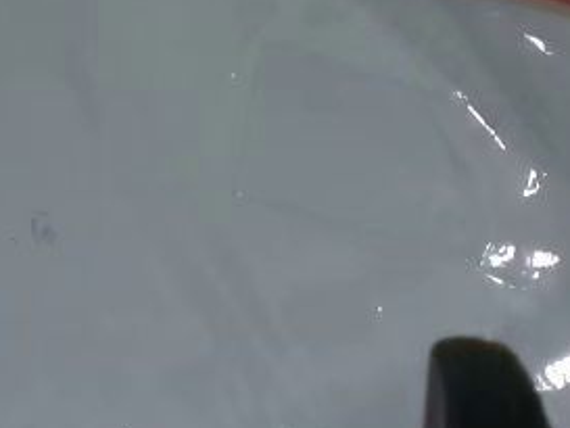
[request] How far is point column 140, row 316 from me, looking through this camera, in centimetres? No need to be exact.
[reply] The camera is 42 centimetres from point column 140, row 316.
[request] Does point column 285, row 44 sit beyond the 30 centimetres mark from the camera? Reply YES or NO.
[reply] YES
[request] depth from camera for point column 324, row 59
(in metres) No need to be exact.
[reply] I'd estimate 0.47 metres.
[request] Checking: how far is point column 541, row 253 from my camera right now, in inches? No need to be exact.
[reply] 19 inches, roughly.
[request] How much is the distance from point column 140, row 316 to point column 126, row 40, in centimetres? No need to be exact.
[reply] It's about 10 centimetres.
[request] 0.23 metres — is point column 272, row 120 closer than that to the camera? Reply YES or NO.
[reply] NO
